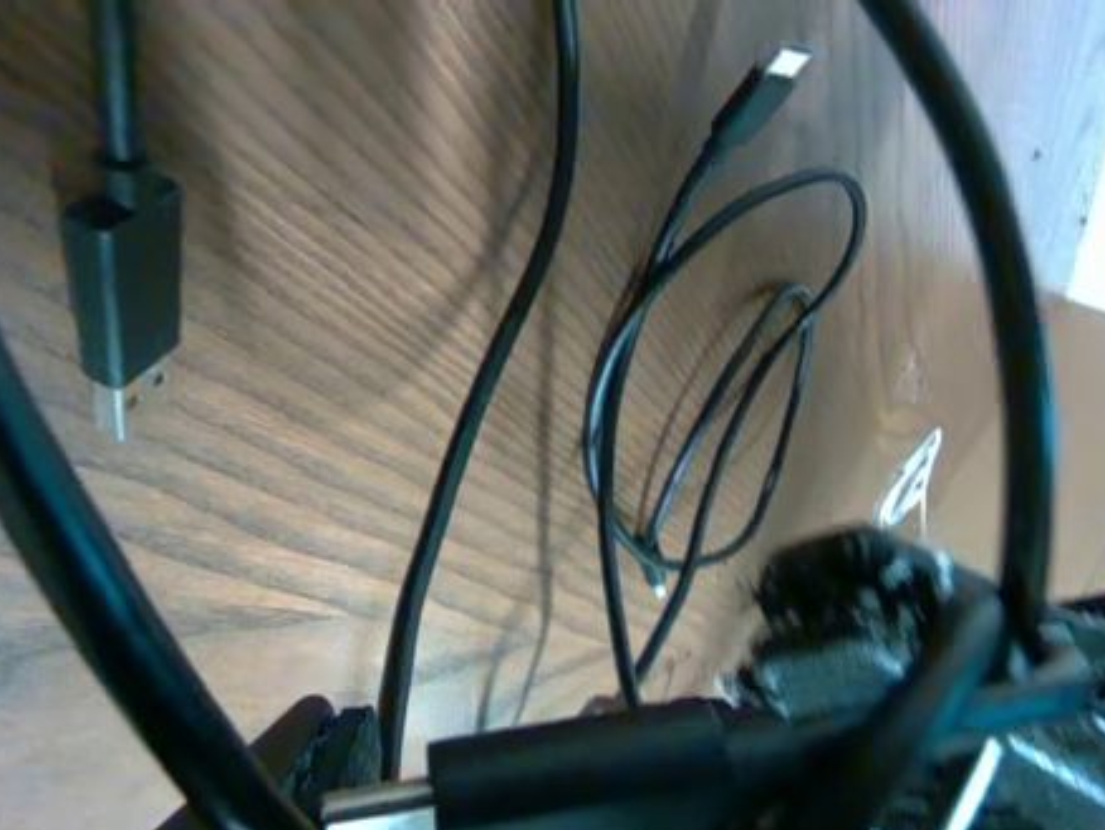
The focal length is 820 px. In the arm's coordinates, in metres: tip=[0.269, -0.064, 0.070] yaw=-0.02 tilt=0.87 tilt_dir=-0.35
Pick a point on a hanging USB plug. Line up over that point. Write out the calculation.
Hanging USB plug: at (124, 281)
Going straight down, the gripper lands at: (140, 439)
Offset right in the picture ≈ 0.003 m
Offset up in the picture ≈ 0.030 m
Picture right, in the arm's axes = (cos(yaw), sin(yaw)) = (cos(-0.02), sin(-0.02)) = (1.000, -0.020)
Picture up, in the arm's axes = (-sin(yaw), cos(yaw)) = (0.020, 1.000)
Move = offset right · picture right + offset up · picture up = 0.003 · (1.000, -0.020) + 0.030 · (0.020, 1.000) = (0.004, 0.030) m
New position = tip + move = (0.269, -0.064) + (0.004, 0.030) = (0.273, -0.034) m
Length of the move = √(0.004² + 0.030²) = 0.030 m
Lined up before the move (within 0.02 m)? 0.030 ≥ 0.02, so no
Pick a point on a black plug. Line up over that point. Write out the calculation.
Black plug: at (573, 768)
Going straight down, the gripper lands at: (140, 439)
Offset right in the picture ≈ -0.003 m
Offset up in the picture ≈ 0.014 m (as if seen from straight overhead; perspective puts the point's pixel below the landing spot)
Picture right, in the arm's axes = (cos(yaw), sin(yaw)) = (cos(-0.02), sin(-0.02)) = (1.000, -0.020)
Picture up, in the arm's axes = (-sin(yaw), cos(yaw)) = (0.020, 1.000)
Move = offset right · picture right + offset up · picture up = -0.003 · (1.000, -0.020) + 0.014 · (0.020, 1.000) = (-0.003, 0.014) m
New position = tip + move = (0.269, -0.064) + (-0.003, 0.014) = (0.266, -0.050) m
Length of the move = √((-0.003)² + 0.014²) = 0.014 m
Lined up before the move (within 0.02 m)? 0.014 < 0.02, so yes
